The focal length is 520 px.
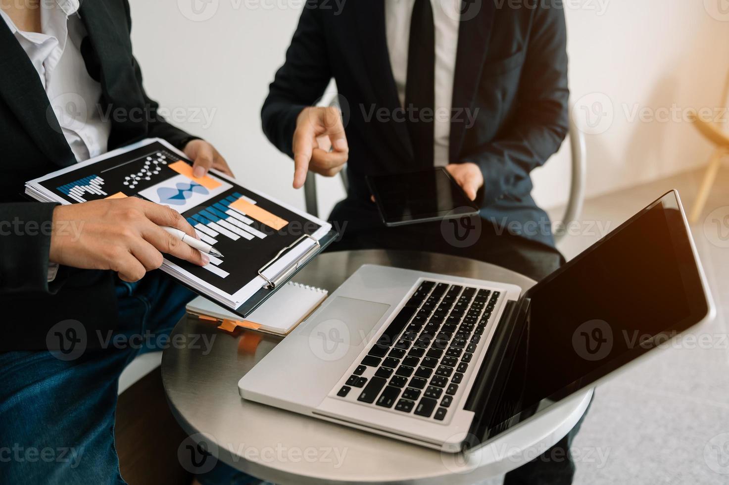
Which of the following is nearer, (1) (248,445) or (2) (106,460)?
(1) (248,445)

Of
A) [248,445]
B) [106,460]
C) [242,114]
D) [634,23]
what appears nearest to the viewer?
[248,445]

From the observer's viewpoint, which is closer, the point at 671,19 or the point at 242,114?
the point at 242,114

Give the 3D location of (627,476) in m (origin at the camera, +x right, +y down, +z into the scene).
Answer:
(0.69, 0.61, 1.36)

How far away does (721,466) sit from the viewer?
4.52 feet

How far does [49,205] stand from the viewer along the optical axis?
2.21 ft

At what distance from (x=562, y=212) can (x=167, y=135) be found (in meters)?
2.57

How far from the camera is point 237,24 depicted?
184 centimetres

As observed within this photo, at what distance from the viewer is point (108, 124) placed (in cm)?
102

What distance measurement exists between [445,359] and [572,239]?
2.19 metres

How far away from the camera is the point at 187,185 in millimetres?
878

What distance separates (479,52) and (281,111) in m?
0.49

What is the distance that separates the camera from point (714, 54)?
3.38 m

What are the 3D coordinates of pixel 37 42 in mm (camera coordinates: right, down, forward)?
(-518, -317, 823)

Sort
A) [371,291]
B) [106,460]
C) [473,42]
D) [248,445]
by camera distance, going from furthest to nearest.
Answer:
1. [473,42]
2. [371,291]
3. [106,460]
4. [248,445]

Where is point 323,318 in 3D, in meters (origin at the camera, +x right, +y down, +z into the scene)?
(-0.06, 0.12, 0.79)

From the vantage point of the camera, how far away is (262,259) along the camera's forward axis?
768mm

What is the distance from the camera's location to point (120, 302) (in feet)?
3.16

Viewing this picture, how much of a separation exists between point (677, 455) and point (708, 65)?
295 centimetres

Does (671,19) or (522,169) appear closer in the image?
(522,169)

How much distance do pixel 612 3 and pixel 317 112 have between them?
7.85 ft

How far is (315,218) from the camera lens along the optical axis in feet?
2.94

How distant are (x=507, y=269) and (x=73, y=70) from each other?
89cm
